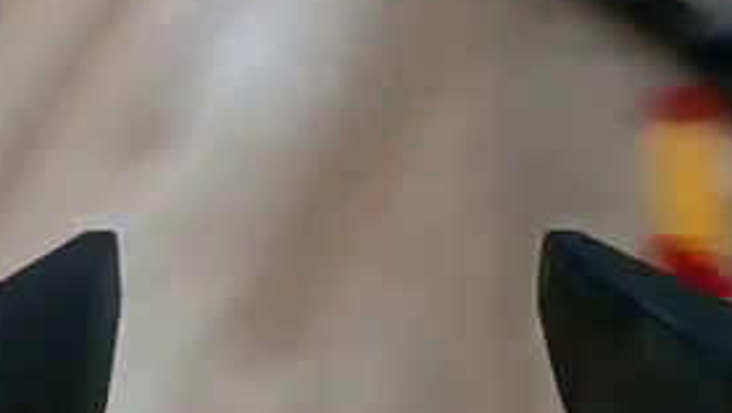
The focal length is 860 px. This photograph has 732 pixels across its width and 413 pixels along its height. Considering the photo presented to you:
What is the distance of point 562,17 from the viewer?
59.6 centimetres

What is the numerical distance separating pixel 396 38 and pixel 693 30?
0.884 feet

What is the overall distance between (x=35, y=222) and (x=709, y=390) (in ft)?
0.93

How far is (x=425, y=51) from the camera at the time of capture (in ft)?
1.63

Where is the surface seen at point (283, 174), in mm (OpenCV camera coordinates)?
(-39, -15, 397)

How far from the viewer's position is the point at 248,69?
1.349 ft

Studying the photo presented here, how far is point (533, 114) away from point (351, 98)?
0.447 ft

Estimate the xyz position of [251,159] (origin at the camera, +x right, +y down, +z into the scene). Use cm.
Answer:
(-5.3, -2.2, 38.9)

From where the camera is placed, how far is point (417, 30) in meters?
0.50

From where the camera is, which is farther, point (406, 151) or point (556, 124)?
point (556, 124)

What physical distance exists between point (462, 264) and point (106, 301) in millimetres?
353

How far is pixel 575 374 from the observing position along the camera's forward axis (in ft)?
0.34

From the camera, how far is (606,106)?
0.58 m

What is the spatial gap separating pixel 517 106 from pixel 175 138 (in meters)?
0.23

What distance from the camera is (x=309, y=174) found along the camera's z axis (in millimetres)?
406

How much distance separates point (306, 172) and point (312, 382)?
0.10 metres

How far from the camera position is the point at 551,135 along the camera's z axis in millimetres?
531

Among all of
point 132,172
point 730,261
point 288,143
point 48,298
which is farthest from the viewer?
point 730,261

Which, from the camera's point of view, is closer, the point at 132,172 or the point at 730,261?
the point at 132,172

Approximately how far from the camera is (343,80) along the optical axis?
44.6cm

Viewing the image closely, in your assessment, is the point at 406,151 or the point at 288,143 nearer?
the point at 288,143

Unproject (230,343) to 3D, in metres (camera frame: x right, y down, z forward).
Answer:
(-0.055, 0.054, 0.344)

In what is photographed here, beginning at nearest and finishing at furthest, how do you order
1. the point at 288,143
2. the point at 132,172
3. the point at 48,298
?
the point at 48,298 → the point at 132,172 → the point at 288,143
